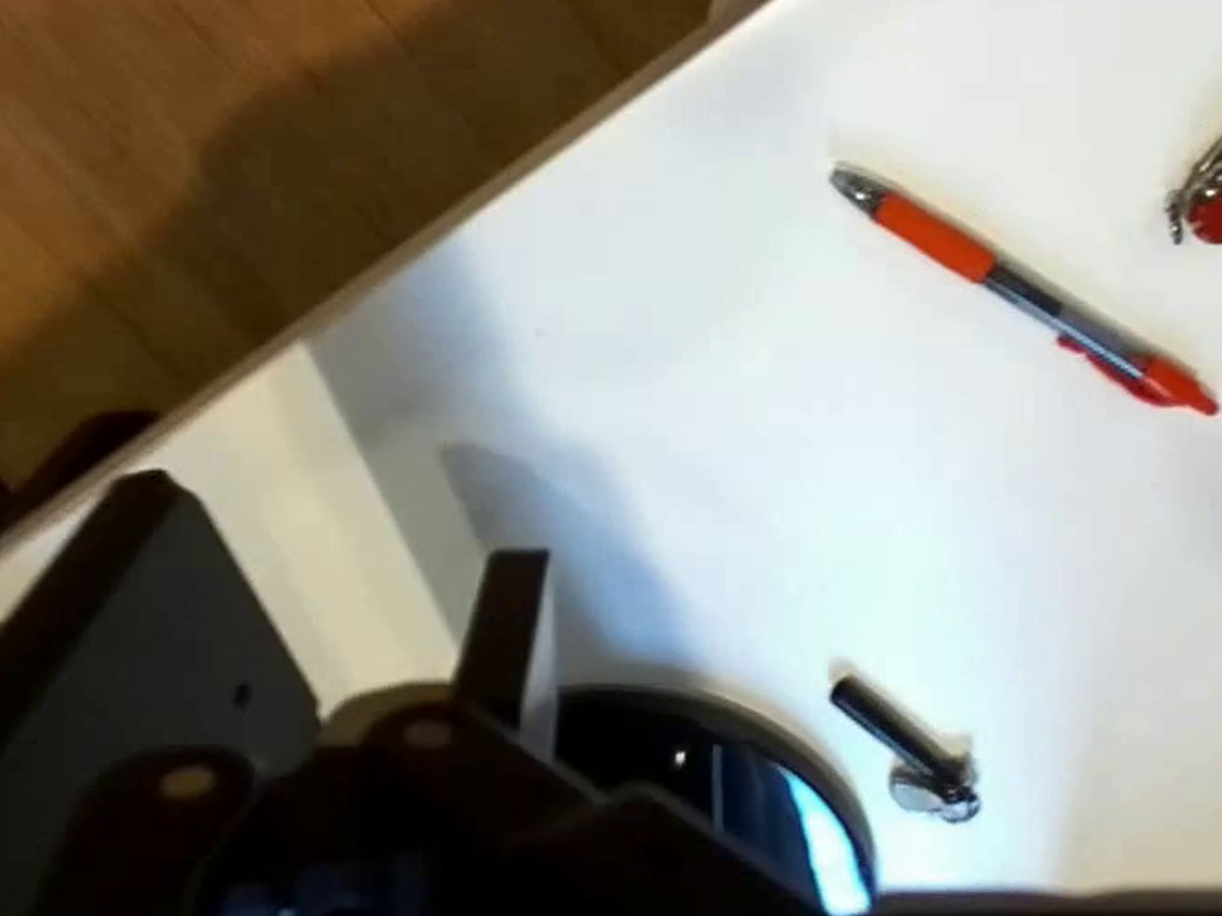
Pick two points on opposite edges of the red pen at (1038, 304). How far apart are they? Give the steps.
Physical size ≈ 14.2 cm
Opposite edges: (830, 177), (1214, 413)
Apparent size = √((1214 - 830)² + (413 - 177)²) = 451 px
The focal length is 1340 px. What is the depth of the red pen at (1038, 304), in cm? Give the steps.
Depth = focal length · physical size / apparent size = 1340 · 14.2 / 451 = 42.2 cm
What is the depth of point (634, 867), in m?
0.091
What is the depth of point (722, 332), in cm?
42.4
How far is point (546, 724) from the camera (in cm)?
14.6
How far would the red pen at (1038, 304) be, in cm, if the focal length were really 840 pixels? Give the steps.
Depth = focal length · physical size / apparent size = 840 · 14.2 / 451 = 26.4 cm
